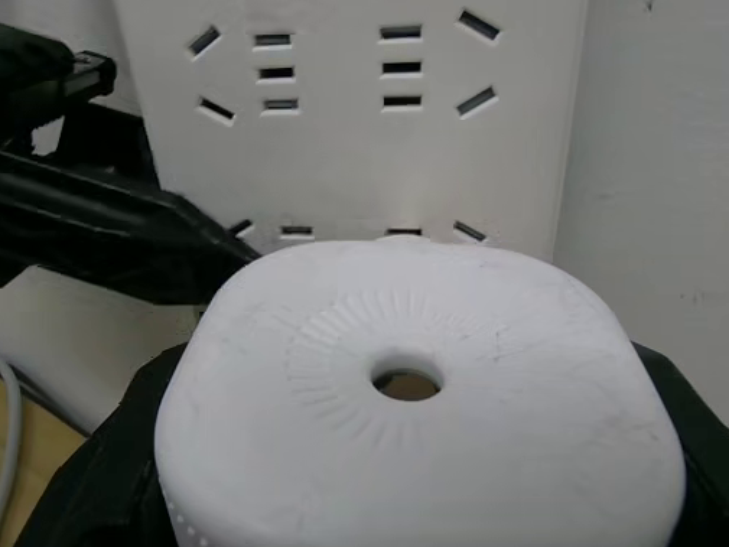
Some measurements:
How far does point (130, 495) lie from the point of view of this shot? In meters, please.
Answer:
0.059 m
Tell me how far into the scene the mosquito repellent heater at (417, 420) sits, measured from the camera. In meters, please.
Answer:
0.063 m
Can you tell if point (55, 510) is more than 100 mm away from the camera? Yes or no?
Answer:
no
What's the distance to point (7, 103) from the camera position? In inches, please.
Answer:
4.9 in
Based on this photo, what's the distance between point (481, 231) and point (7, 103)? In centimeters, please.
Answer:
11.1 cm
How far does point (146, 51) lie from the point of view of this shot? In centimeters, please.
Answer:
11.6 cm
